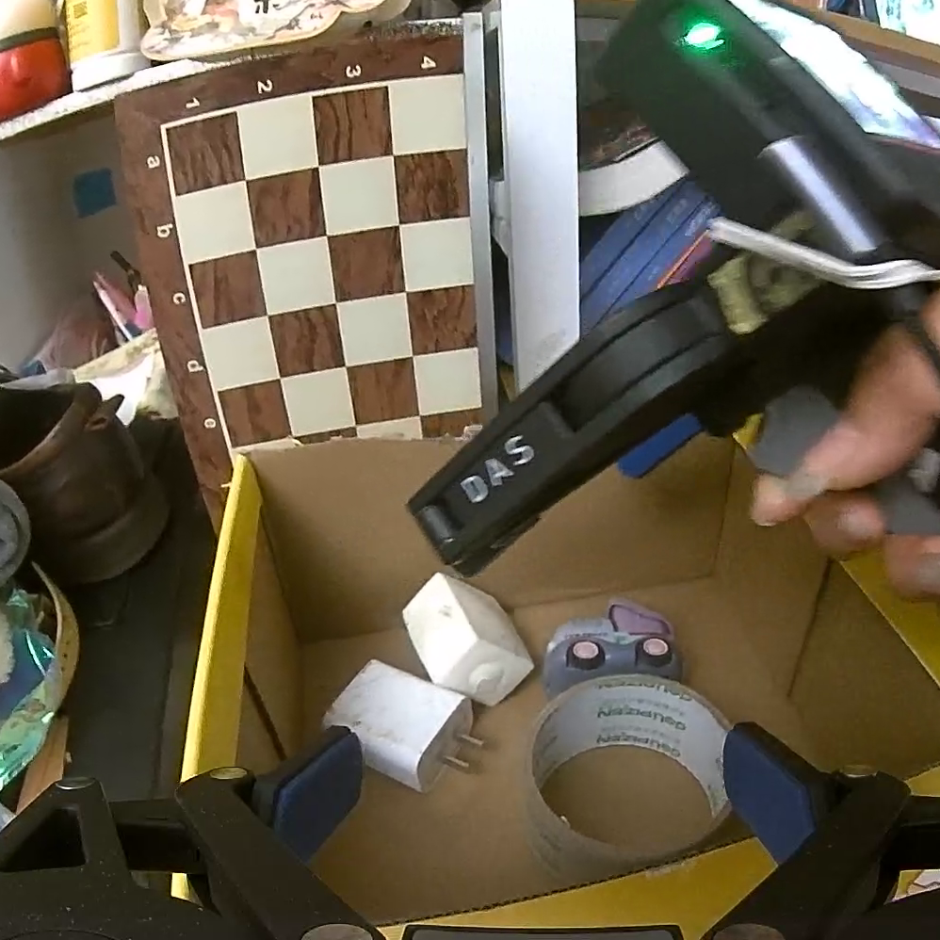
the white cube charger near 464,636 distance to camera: 29.8cm
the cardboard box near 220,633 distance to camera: 20.6cm
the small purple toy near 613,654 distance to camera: 29.5cm
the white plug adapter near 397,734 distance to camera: 27.9cm
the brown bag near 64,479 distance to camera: 28.0cm
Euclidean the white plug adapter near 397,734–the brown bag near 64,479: 20.4cm
